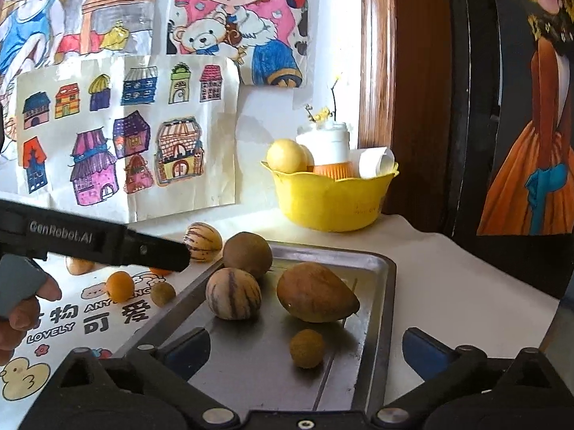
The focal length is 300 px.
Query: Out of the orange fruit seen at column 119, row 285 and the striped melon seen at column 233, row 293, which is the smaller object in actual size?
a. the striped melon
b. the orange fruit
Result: b
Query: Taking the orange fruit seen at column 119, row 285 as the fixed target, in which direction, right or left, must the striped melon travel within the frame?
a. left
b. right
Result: a
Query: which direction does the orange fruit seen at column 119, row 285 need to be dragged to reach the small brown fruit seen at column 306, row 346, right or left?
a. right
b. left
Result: a
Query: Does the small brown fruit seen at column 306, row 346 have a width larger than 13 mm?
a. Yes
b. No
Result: a
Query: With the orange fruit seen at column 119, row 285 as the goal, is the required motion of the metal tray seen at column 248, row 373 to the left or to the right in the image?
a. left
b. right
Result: a
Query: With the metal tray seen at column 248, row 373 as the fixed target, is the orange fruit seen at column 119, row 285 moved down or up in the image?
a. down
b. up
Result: a
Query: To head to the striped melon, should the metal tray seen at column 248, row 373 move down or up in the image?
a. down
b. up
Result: b
